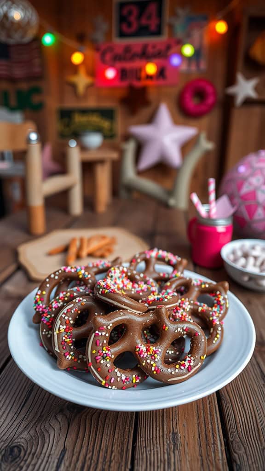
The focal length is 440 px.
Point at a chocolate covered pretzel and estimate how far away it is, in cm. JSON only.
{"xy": [136, 346], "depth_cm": 46.3}
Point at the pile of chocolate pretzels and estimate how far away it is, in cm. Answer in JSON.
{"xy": [130, 318], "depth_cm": 46.7}
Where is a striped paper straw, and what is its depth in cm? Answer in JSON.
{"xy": [211, 198], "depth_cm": 76.9}
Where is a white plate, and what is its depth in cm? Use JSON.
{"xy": [144, 391], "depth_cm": 45.2}
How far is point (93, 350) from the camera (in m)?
0.45
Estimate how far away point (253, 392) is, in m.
0.51
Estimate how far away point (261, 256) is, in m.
0.71
